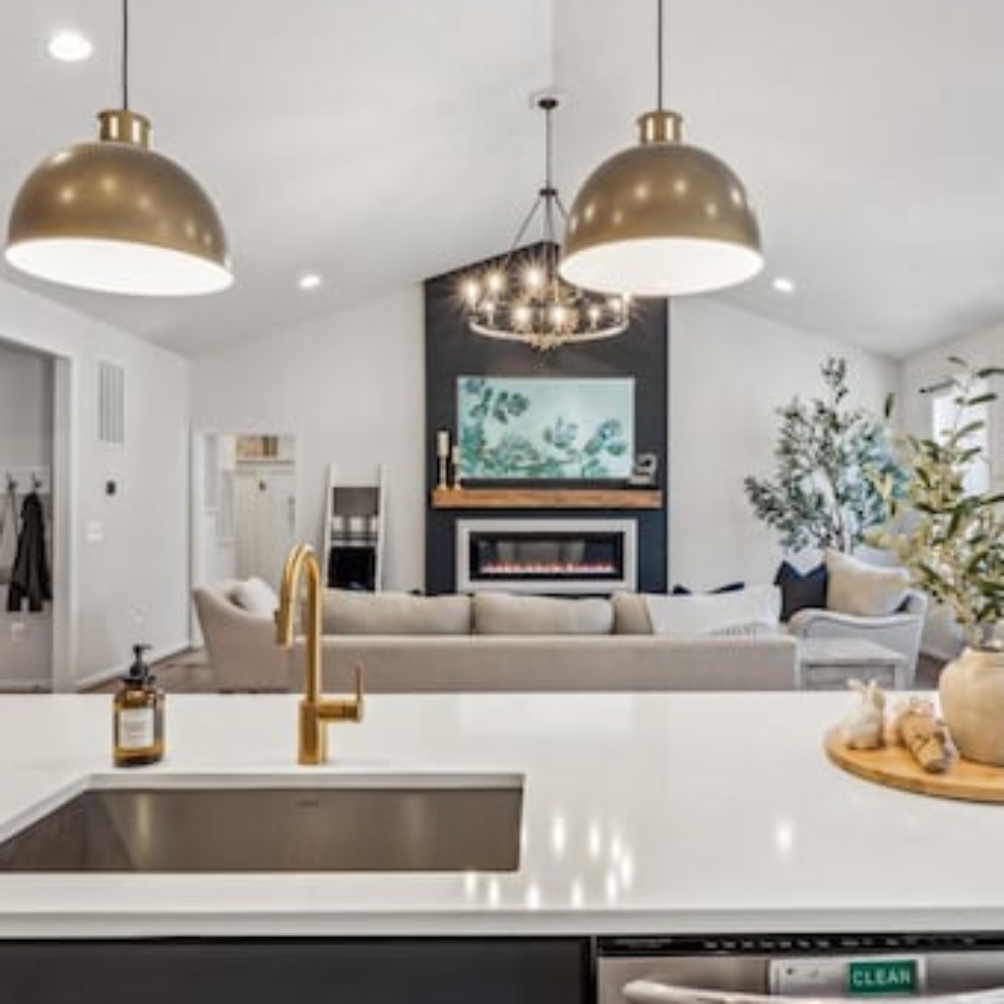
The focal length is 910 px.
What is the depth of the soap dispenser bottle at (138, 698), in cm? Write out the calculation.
Edge pixels: (138, 643), (138, 766)
True size: about 19.0 cm
Apparent size = 766 - 643 = 123 px
Distance = focal length * true size / apparent size = 910 * 19.0 / 123 = 140.6 cm
